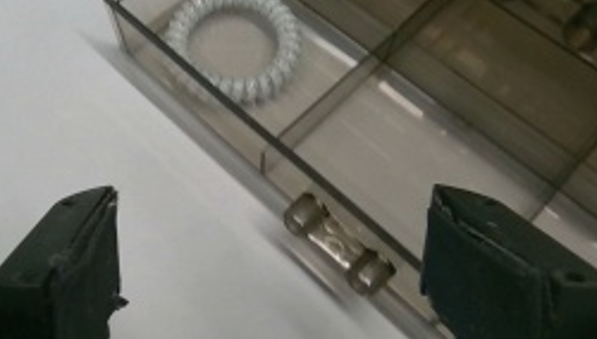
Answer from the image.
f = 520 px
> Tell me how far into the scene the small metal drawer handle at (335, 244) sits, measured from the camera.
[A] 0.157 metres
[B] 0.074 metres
[A]
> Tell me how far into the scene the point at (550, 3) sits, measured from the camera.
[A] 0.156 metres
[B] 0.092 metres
[A]
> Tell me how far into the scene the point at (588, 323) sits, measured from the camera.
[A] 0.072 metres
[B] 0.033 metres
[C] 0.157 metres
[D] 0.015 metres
[A]
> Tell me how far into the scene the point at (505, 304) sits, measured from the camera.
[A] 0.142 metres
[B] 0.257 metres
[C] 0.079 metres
[C]
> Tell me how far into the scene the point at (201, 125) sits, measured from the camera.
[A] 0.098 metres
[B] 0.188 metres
[B]
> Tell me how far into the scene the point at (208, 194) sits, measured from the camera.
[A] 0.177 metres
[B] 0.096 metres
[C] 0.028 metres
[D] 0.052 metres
[A]
